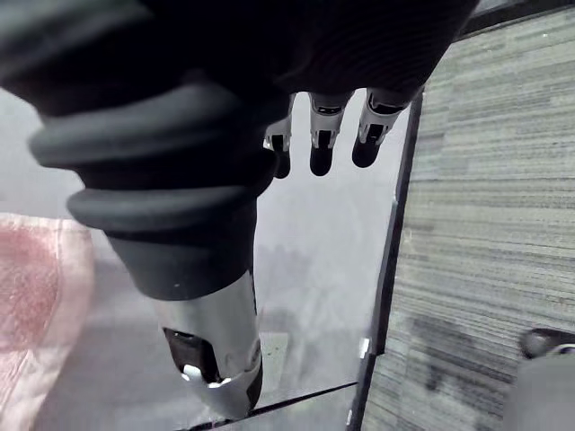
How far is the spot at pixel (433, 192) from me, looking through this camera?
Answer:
About 65.3 cm from the camera.
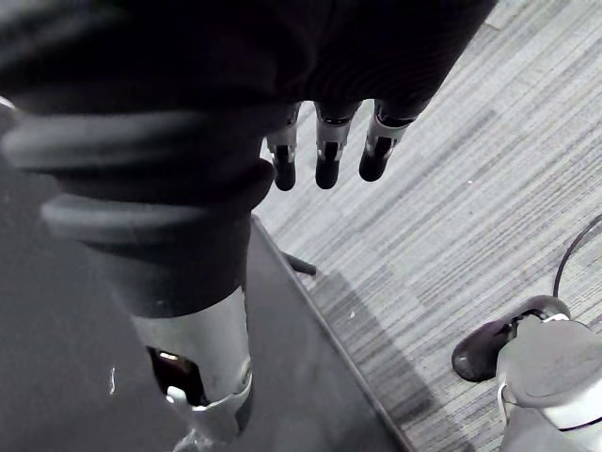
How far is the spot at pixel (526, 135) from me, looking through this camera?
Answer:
About 49.2 cm from the camera.
